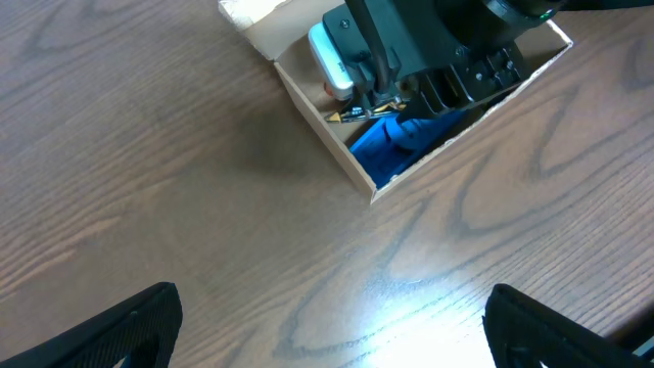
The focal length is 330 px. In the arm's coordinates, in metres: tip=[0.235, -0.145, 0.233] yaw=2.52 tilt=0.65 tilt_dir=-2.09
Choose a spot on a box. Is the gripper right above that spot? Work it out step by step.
Box: at (276, 27)
Spot straight below the gripper: (347, 263)
Offset right in the image: about -0.057 m
Offset up in the image: about 0.196 m
Image right, in the arm's axes = (cos(yaw), sin(yaw)) = (cos(2.52), sin(2.52)) = (-0.813, 0.582)
Image up, in the arm's axes = (-sin(yaw), cos(yaw)) = (-0.582, -0.813)
Move = offset right * image right + offset up * image up = -0.057 * (-0.813, 0.582) + 0.196 * (-0.582, -0.813) = (-0.068, -0.193) m
Target = tip + move = (0.235, -0.145) + (-0.068, -0.193) = (0.167, -0.338) m
Distance to move = sqrt((-0.068)^2 + (-0.193)^2) = 0.205 m
Lined up (within 0.02 m)? 0.205 >= 0.02, so no
